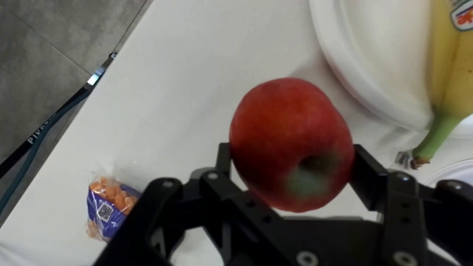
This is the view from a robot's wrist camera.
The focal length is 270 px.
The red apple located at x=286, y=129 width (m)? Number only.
0.057

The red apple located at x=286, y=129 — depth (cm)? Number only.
12.2

